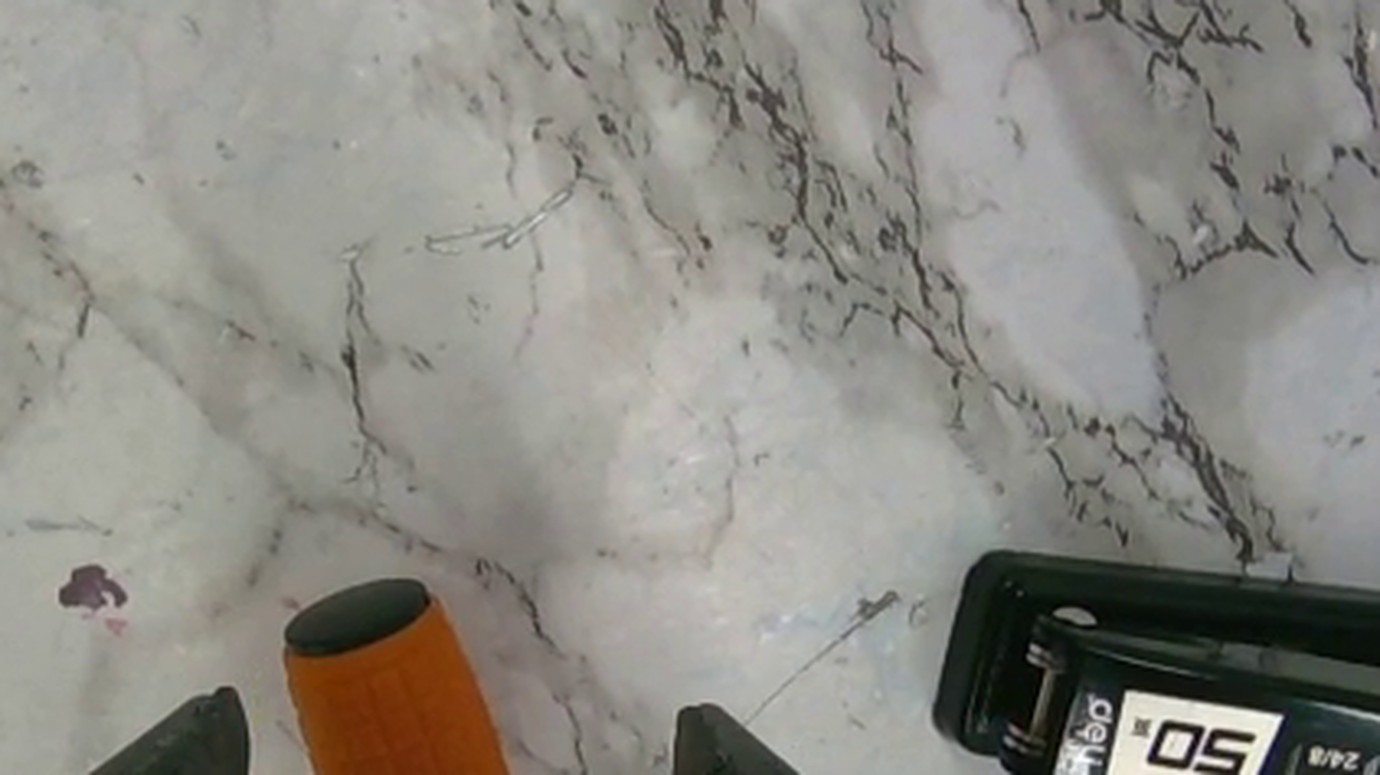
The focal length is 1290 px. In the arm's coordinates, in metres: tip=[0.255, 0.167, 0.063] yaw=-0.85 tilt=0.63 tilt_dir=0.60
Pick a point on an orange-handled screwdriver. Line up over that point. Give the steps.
Orange-handled screwdriver: at (403, 740)
Going straight down, the gripper lands at: (446, 668)
Offset right in the image ~ -0.006 m
Offset up in the image ~ -0.008 m
Image right, in the arm's axes = (cos(yaw), sin(yaw)) = (cos(-0.85), sin(-0.85)) = (0.660, -0.751)
Image up, in the arm's axes = (-sin(yaw), cos(yaw)) = (0.751, 0.660)
Move = offset right * image right + offset up * image up = -0.006 * (0.660, -0.751) + (-0.008) * (0.751, 0.660) = (-0.010, -0.001) m
New position = tip + move = (0.255, 0.167) + (-0.010, -0.001) = (0.245, 0.166) m
Distance to move = sqrt((-0.010)**2 + (-0.001)**2) = 0.010 m
Lined up before the move (within 0.02 m)? 0.010 < 0.02, so yes
